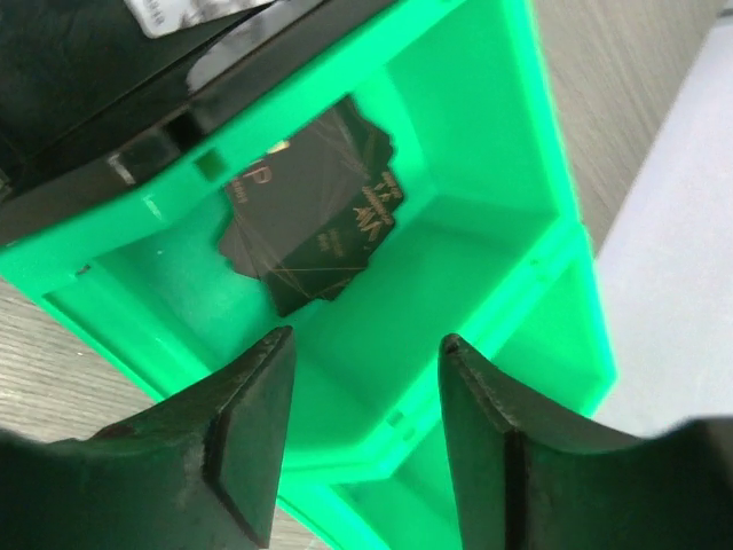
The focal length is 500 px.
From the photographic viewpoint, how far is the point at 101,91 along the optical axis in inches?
6.50

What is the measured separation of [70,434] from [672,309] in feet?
1.25

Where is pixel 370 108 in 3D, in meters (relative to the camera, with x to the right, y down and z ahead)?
(0.002, -0.077, 0.229)

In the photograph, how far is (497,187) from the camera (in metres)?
0.23

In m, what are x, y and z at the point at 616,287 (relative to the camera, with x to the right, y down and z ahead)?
(0.201, 0.010, 0.391)

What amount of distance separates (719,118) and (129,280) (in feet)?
1.49

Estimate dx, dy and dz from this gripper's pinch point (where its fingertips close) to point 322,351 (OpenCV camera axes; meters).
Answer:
(-0.019, 0.014, 0.069)

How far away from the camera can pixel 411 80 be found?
22.1cm

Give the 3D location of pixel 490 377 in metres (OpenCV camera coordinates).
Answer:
(0.027, 0.022, 0.106)

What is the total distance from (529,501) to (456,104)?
0.18 m

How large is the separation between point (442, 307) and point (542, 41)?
0.19 meters

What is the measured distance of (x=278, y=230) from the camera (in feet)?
0.70

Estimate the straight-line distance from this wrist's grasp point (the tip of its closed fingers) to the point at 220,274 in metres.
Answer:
0.09

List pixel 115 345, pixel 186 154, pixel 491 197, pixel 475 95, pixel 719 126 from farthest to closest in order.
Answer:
pixel 719 126, pixel 491 197, pixel 475 95, pixel 115 345, pixel 186 154

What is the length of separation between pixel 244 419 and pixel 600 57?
1.130ft

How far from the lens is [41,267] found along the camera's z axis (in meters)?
0.13

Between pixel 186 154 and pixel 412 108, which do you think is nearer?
pixel 186 154

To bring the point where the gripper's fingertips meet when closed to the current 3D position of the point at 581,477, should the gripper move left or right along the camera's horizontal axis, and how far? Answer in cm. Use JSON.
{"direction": "right", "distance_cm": 2.5}

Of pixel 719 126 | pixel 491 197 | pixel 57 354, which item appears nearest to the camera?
pixel 57 354

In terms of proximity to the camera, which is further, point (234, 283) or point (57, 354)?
point (234, 283)

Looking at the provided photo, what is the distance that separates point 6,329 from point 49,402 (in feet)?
0.11

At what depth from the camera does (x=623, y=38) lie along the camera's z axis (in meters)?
0.34

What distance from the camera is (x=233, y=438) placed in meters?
0.10

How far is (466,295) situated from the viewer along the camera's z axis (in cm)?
20.5

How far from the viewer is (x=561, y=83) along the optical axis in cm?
31.5

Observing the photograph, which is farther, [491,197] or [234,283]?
[491,197]

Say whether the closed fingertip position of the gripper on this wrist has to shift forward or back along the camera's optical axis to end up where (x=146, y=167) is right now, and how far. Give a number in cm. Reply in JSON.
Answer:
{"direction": "back", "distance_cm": 3.8}
